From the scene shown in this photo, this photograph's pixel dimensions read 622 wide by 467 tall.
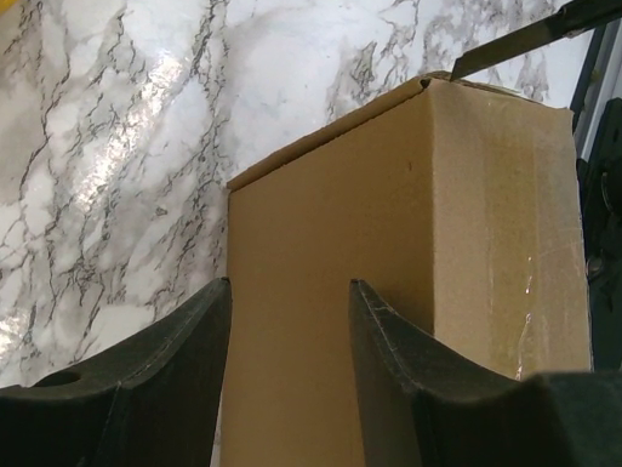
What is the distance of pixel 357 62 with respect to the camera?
0.352 m

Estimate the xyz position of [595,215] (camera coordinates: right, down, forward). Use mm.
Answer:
(269, -17, 446)

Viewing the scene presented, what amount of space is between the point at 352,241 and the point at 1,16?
0.230 m

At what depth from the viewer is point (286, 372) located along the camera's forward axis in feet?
0.688

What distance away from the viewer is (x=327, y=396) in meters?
0.177

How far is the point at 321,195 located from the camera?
0.619 ft

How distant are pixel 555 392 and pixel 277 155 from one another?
8.01 inches

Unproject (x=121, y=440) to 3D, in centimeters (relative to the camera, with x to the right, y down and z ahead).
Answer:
(-2.4, 2.7, 6.1)

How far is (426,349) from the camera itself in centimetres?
9.0

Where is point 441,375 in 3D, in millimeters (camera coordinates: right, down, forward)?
(21, 22, 75)

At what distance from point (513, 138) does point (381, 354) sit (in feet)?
0.299

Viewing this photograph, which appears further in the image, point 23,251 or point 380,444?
point 23,251

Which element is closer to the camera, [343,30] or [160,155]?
[160,155]

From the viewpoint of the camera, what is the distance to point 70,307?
0.250 metres

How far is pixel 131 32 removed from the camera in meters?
0.279

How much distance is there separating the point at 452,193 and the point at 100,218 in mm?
202

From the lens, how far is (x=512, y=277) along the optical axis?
0.454 ft

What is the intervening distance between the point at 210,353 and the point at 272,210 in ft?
0.420

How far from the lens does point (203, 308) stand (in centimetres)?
11.4

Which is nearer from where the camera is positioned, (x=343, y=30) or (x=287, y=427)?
(x=287, y=427)

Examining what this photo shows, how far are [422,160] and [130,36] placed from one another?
221mm

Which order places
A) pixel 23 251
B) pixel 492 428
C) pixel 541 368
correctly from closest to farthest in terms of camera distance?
pixel 492 428 < pixel 541 368 < pixel 23 251

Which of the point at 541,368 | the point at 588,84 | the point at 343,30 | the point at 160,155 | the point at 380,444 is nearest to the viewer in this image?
the point at 380,444
